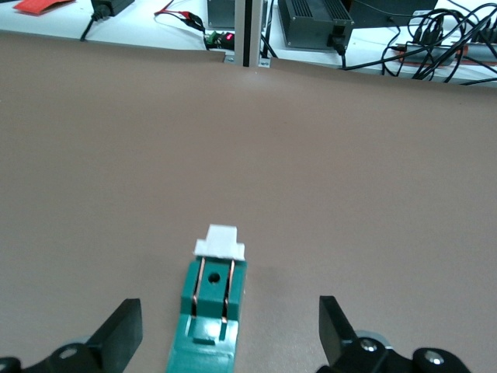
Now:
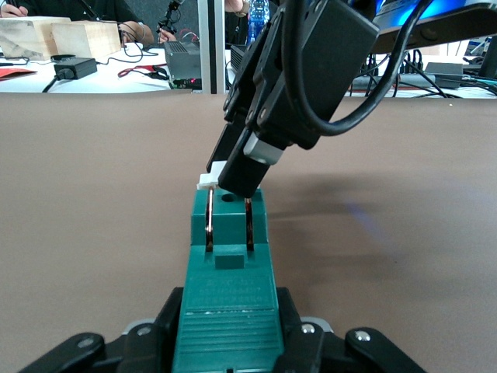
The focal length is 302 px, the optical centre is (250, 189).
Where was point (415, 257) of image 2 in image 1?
[365, 327]
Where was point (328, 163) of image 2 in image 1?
[332, 192]
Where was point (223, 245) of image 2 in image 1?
[203, 317]
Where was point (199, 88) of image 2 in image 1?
[233, 50]
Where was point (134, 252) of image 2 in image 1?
[144, 281]
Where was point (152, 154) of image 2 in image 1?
[172, 157]
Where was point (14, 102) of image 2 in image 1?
[55, 57]
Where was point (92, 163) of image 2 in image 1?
[120, 164]
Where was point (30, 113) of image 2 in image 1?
[69, 78]
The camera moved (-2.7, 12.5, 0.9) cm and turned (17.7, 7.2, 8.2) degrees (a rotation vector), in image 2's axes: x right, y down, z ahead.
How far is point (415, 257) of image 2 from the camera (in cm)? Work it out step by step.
Match in image 1: (365, 327)
Lens distortion: small
With the camera's turn undone = (365, 327) rotated by (-17.7, -7.2, -8.2) degrees = (371, 432)
Shift in y = 432 - 257 = 175 px
Pixels from centre = 432 - 189 = 243 px
Depth = (focal length · move down - pixels from centre · move ahead) / shift = (302 · 12.5 - 243 · 0.9) / 175 = (3775 - 218.7) / 175 = 3556.3 / 175 = 20.3 cm
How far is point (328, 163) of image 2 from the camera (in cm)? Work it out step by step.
Match in image 1: (332, 192)
Lens distortion: small
With the camera's turn undone = (332, 192) rotated by (-17.7, -7.2, -8.2) degrees = (301, 278)
Shift in y = 278 - 163 = 115 px
Pixels from centre = 278 - 189 = 89 px
Depth = (focal length · move down - pixels from centre · move ahead) / shift = (302 · 12.5 - 89 · 0.9) / 115 = (3775 - 80.1) / 115 = 3694.9 / 115 = 32.1 cm
